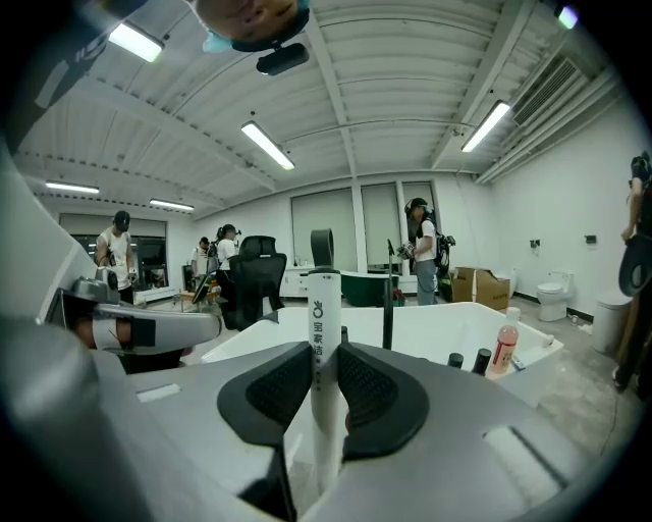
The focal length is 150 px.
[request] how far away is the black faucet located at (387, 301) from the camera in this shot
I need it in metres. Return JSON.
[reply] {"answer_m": 0.359}
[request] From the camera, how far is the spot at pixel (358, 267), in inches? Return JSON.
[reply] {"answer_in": 128.4}
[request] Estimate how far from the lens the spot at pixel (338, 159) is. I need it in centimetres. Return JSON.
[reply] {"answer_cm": 267.9}
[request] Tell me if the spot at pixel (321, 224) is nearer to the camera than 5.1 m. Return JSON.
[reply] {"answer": true}
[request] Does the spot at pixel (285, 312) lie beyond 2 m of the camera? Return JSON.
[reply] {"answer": false}
